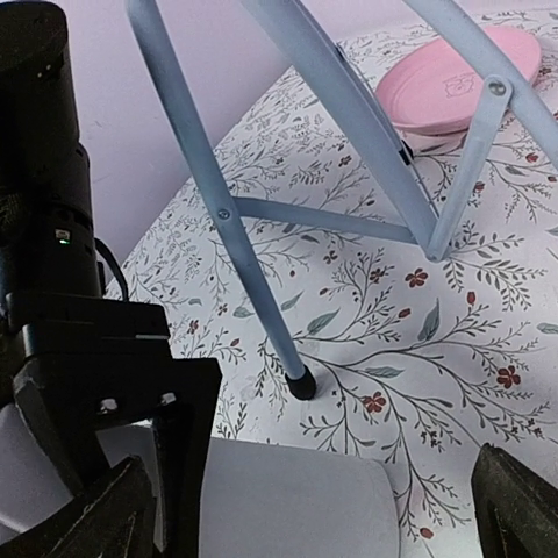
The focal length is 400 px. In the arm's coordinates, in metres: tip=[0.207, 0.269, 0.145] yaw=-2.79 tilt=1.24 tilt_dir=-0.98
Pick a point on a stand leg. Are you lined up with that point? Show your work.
Stand leg: pixel (145, 16)
Spot straight below the gripper: (458, 512)
Error right in the picture ≈ -0.006 m
Error up in the picture ≈ 0.137 m
Picture right, in the arm's axes = (cos(yaw), sin(yaw)) = (cos(-2.79), sin(-2.79)) = (-0.939, -0.344)
Picture up, in the arm's axes = (-sin(yaw), cos(yaw)) = (0.344, -0.939)
Move = error right × picture right + error up × picture up = -0.006 × (-0.939, -0.344) + 0.137 × (0.344, -0.939) = (0.053, -0.127) m
Target = tip + move = (0.207, 0.269) + (0.053, -0.127) = (0.260, 0.142) m
Distance to move = √(0.053² + (-0.127)²) = 0.138 m
Lined up (within 0.02 m)? 0.138 ≥ 0.02, so no
